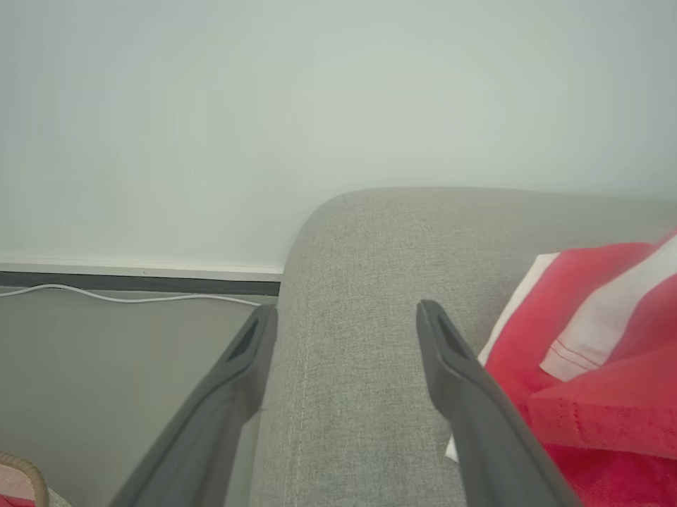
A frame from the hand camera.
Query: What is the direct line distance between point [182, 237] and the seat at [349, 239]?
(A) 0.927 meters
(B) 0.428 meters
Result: B
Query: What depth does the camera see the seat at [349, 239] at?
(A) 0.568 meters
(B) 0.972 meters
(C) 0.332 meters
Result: C
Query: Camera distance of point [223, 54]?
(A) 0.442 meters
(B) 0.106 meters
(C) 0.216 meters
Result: A
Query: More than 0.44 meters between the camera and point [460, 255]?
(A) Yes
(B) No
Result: B
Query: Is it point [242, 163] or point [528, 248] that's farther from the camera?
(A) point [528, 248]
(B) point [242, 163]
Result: B
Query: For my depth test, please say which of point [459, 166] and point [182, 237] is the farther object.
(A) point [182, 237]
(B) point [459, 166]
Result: A
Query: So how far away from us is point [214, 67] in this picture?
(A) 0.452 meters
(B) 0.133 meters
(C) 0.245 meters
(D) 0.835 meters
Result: A
